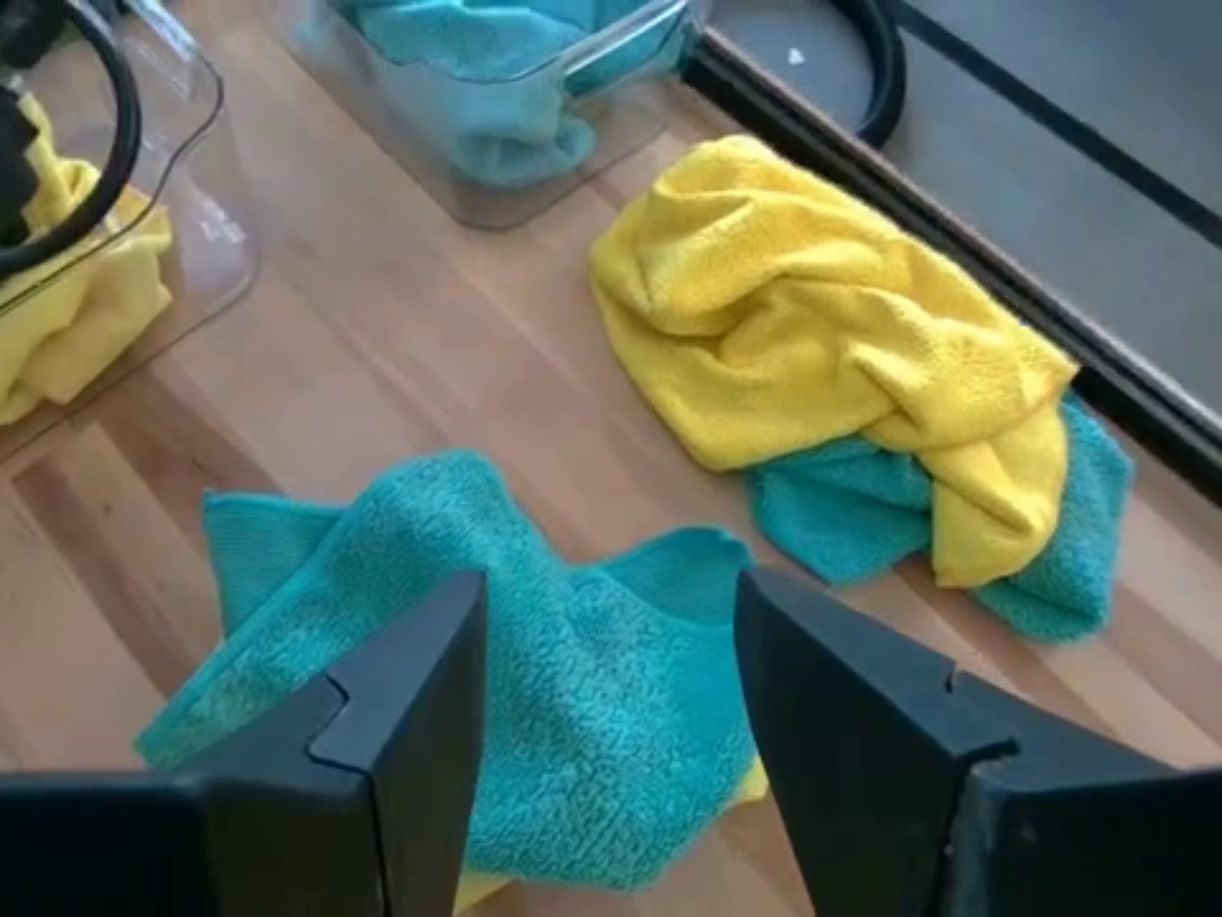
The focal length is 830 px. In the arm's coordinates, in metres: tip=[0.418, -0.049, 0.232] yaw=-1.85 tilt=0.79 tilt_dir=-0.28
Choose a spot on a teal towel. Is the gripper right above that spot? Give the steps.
Teal towel: pixel (568, 683)
Spot straight below the gripper: (574, 747)
Gap right in the image ≈ -0.002 m
Gap up in the image ≈ 0.021 m
Image right, in the arm's axes = (cos(yaw), sin(yaw)) = (cos(-1.85), sin(-1.85)) = (-0.276, -0.961)
Image up, in the arm's axes = (-sin(yaw), cos(yaw)) = (0.961, -0.276)
Move = gap right * image right + gap up * image up = -0.002 * (-0.276, -0.961) + 0.021 * (0.961, -0.276) = (0.021, -0.004) m
New position = tip + move = (0.418, -0.049) + (0.021, -0.004) = (0.439, -0.053) m
Length of the move = sqrt(0.021^2 + (-0.004)^2) = 0.021 m
Lined up (within 0.02 m)? 0.021 >= 0.02, so no
